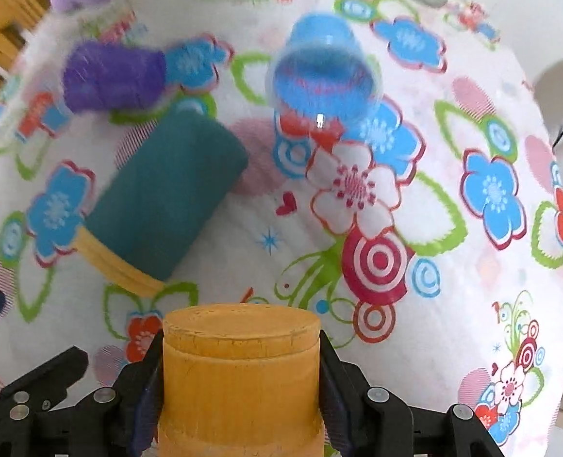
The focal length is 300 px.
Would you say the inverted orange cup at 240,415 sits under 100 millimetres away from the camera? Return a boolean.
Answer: True
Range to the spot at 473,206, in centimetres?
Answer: Approx. 20.4 centimetres.
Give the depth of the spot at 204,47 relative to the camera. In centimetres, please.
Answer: Approx. 24.6 centimetres.
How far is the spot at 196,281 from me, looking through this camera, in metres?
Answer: Approx. 0.191 metres.
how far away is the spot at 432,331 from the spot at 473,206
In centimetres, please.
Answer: Approx. 10.3 centimetres.
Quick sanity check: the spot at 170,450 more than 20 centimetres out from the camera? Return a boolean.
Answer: False
